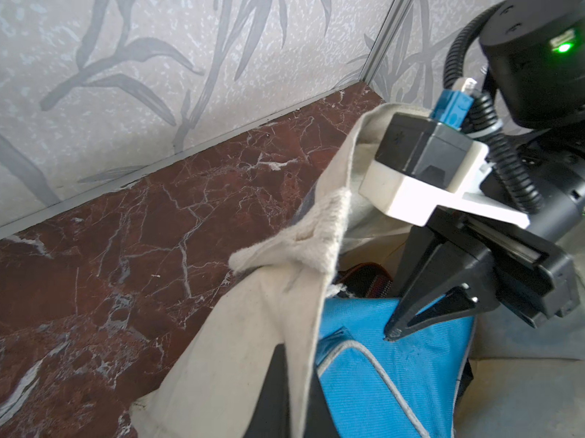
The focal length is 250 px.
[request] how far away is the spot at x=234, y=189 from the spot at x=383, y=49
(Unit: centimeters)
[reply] roughly 59.9 cm
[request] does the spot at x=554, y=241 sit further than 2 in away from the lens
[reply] yes
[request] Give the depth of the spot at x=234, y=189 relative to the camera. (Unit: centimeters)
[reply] roughly 44.4 cm
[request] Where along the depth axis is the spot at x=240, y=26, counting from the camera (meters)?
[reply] roughly 0.392 m
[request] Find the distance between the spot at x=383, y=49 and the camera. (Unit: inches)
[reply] roughly 27.4 in
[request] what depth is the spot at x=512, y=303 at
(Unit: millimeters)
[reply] roughly 157 mm
